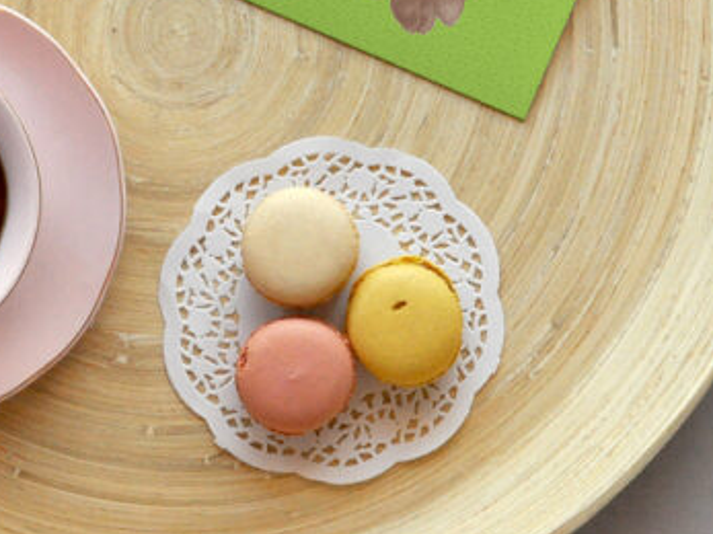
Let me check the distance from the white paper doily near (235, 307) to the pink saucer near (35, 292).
0.071 meters
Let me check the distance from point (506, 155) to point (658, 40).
0.067 meters
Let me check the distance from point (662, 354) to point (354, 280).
0.107 meters
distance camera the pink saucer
0.641 meters
